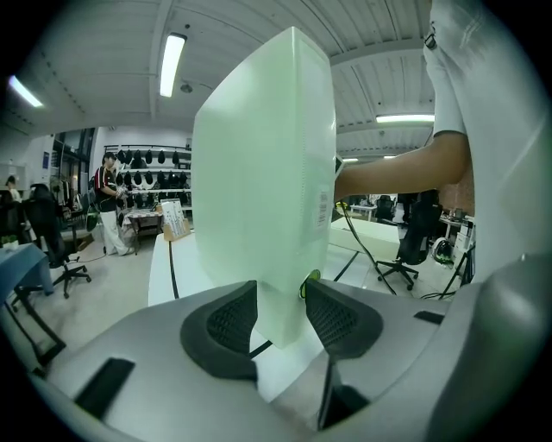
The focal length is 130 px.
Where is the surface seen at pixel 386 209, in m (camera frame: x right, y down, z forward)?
(3.185, -0.251, 3.150)

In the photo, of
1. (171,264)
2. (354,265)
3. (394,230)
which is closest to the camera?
(171,264)

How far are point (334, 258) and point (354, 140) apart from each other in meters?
4.634

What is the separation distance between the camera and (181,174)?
2.287 m

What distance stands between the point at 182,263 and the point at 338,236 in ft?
1.508

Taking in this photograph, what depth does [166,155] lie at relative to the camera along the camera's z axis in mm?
2050

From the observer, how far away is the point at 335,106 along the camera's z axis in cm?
207.7

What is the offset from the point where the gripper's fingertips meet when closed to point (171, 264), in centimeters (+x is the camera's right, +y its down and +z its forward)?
(-25.4, 5.5, 13.2)

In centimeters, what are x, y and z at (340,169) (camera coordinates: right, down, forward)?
(10.5, -8.1, 19.9)

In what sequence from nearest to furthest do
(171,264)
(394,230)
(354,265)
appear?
(171,264) < (354,265) < (394,230)

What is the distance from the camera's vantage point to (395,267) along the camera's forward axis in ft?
4.325

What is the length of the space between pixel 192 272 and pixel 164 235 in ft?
0.813

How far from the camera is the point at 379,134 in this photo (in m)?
2.697

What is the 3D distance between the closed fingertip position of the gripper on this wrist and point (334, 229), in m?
0.367

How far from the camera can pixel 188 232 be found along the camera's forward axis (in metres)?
0.445

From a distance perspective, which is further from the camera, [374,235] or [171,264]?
[374,235]

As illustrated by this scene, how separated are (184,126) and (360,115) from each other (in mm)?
4261

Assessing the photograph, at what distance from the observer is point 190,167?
2.478 meters

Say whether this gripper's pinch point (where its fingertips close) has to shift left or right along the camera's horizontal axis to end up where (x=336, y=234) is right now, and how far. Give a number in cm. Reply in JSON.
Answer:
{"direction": "right", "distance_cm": 19.3}

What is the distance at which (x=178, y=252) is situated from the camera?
30.1cm

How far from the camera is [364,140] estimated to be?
3284 mm

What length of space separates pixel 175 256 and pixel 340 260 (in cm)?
44.2

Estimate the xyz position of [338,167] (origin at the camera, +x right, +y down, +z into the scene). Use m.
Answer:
(0.100, -0.084, 0.196)

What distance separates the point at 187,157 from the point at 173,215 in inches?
116.05

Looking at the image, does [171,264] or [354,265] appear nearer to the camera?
[171,264]
